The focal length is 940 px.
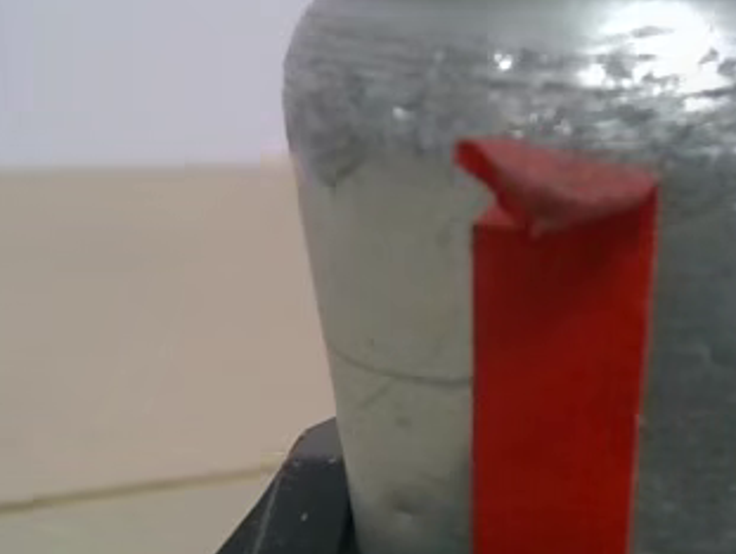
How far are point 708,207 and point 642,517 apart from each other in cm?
1.9

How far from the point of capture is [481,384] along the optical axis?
0.185 ft

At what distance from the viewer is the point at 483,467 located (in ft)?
0.185

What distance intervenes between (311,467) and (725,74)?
0.045 meters

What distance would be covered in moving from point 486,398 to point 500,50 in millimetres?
21

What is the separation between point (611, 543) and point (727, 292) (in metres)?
0.017

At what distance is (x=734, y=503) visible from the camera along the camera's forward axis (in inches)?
2.15

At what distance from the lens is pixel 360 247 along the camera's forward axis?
0.061m

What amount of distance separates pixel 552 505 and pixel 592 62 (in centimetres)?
2.7

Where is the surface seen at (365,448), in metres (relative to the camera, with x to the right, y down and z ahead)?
(0.000, 0.012, 0.064)

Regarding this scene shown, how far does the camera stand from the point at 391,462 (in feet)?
0.206

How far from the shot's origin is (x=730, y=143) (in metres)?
0.053

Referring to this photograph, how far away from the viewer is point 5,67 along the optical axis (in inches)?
24.43

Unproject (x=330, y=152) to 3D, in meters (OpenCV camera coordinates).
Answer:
(-0.002, -0.008, 0.062)

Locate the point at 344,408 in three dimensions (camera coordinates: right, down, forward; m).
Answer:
(-0.001, 0.009, 0.066)

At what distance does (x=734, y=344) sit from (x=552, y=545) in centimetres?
1.7

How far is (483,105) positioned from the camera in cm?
5.7

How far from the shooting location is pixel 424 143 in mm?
58
